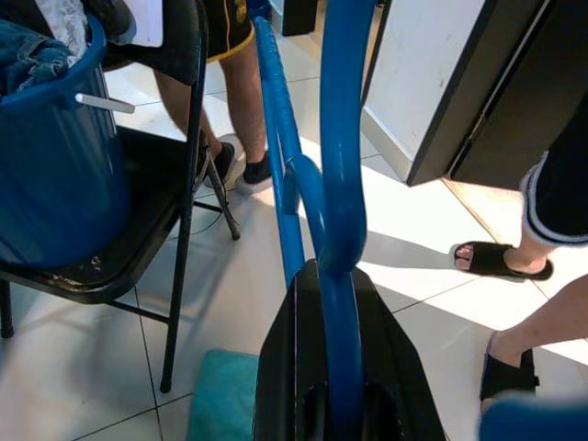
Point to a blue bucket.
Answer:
(55,175)

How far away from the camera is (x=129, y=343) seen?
0.875 metres

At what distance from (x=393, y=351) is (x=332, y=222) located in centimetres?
3.0

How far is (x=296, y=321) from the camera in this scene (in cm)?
7.5

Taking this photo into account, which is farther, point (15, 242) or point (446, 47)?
point (446, 47)

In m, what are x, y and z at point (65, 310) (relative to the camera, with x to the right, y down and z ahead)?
(-0.571, 0.245, 0.918)

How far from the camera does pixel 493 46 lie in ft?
3.216

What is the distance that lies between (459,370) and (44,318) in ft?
3.367

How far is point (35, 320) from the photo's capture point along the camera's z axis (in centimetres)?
89.8

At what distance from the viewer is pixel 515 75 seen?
105.5 centimetres

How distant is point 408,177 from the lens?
1.319 m

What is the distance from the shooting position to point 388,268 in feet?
3.585

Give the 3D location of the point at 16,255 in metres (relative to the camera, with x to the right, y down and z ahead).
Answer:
(-0.402, 0.062, 0.533)

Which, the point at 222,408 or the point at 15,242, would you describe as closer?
the point at 15,242

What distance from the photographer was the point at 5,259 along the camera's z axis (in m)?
0.549

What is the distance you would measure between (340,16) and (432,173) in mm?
1375

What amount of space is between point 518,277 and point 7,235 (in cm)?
120.2

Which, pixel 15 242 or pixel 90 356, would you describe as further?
pixel 90 356
